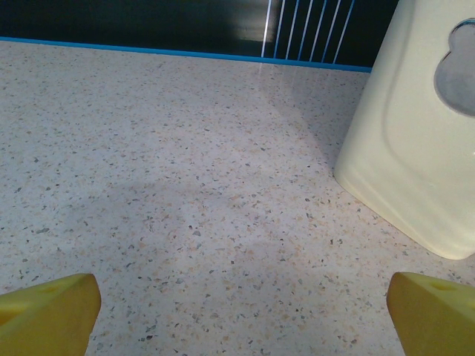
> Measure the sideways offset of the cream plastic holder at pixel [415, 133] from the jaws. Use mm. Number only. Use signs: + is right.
+106
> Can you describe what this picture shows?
A smooth cream-coloured object with a grey round patch stands at the right of a speckled pale surface, with a dark area edged in blue behind it and two yellowish gripper fingertips at the bottom corners.
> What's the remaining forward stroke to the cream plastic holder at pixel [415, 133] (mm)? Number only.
101
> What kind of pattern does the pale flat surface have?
Small scattered dark and brown speckles
